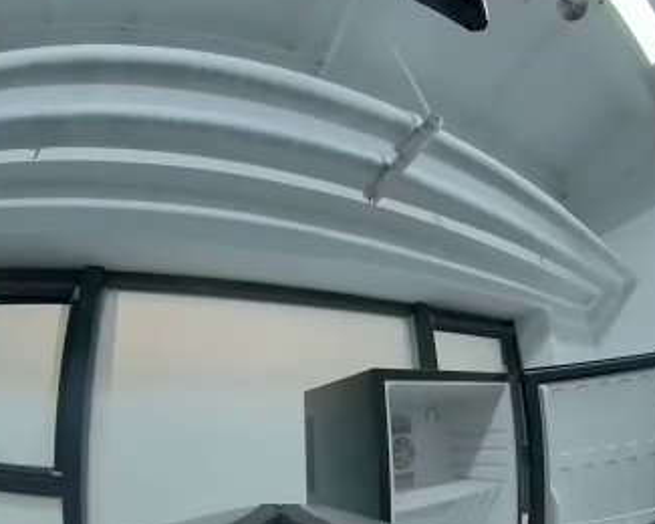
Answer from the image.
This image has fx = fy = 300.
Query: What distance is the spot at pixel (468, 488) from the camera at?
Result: about 53.8 cm
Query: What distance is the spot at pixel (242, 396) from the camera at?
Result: about 112.3 cm
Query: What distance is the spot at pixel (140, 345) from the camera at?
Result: about 106.2 cm
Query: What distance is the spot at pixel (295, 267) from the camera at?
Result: about 131.0 cm
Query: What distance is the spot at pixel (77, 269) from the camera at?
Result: about 105.0 cm
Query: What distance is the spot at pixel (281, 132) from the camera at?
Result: about 101.5 cm
